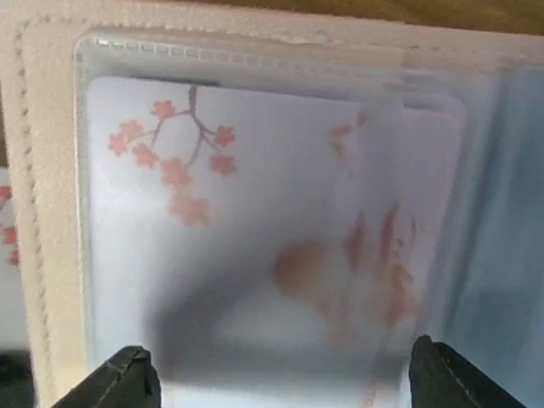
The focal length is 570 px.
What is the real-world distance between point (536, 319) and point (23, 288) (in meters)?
0.091

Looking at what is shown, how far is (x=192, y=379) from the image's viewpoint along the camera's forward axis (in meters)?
0.104

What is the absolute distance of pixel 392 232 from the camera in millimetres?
90

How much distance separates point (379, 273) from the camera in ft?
0.305

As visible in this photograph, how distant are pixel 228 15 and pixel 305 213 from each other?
3.2 centimetres

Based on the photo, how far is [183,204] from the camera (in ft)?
0.298

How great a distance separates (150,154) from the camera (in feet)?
0.289

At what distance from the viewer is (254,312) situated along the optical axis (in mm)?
97

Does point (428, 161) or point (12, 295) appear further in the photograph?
point (12, 295)

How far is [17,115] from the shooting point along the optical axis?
8.9 cm

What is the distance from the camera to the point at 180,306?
0.323ft

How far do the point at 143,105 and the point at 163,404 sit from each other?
57 millimetres

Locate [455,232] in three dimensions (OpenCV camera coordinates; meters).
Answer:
(0.030, 0.004, 0.090)

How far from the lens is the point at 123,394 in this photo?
81mm

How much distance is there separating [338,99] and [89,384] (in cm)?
5.3

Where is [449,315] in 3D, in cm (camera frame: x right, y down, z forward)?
(3.0, 1.9, 9.7)

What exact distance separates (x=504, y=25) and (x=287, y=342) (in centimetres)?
6.4

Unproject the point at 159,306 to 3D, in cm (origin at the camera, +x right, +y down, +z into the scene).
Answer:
(-2.0, 1.8, 9.9)
